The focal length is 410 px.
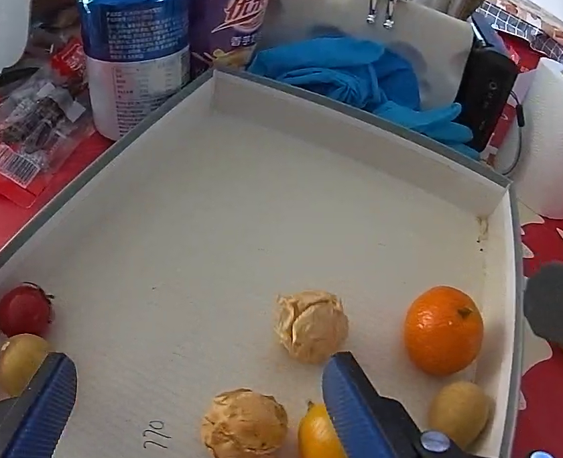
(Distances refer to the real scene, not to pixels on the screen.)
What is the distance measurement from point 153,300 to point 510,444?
0.157 metres

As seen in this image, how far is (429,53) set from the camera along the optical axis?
0.259 metres

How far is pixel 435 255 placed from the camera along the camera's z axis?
218mm

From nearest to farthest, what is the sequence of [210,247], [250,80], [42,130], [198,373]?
[198,373], [210,247], [42,130], [250,80]

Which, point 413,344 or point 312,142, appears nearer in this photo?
point 413,344

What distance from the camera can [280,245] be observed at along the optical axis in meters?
0.202

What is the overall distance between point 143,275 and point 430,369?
0.132 m

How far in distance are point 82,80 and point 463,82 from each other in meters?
0.274

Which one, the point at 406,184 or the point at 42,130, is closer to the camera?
the point at 42,130

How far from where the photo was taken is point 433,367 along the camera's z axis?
0.156 m

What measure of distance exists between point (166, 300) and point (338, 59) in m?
0.189

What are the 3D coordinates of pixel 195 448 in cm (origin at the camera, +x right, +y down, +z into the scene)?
(-2.8, 7.8, 12.9)

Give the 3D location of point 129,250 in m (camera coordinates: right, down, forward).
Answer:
(-0.071, 0.010, 0.183)

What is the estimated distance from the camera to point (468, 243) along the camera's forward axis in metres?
0.230

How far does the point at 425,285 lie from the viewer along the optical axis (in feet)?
0.662

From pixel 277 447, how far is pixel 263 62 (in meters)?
0.231

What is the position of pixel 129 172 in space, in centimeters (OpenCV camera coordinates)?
(-7.7, -3.0, 19.9)

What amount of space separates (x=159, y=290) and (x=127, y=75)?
11.9cm

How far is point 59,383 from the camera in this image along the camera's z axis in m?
0.090

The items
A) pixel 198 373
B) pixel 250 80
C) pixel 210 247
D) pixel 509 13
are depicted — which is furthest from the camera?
pixel 509 13

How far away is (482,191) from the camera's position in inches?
9.33

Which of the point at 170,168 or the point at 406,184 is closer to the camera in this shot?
the point at 170,168

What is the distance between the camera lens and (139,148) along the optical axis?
20.2 cm
